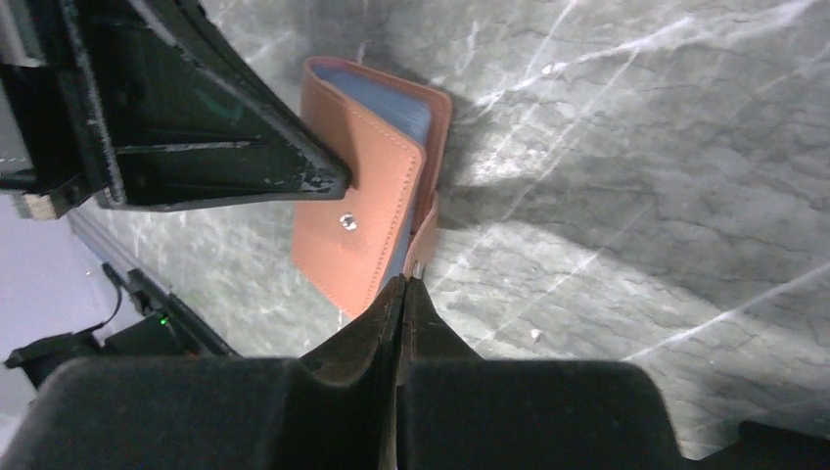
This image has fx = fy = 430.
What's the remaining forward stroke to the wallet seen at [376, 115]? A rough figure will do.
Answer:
approx. 6 centimetres
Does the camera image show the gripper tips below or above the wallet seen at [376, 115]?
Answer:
below
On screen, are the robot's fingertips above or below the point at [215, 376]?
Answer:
above
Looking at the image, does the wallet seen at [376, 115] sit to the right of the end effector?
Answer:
no
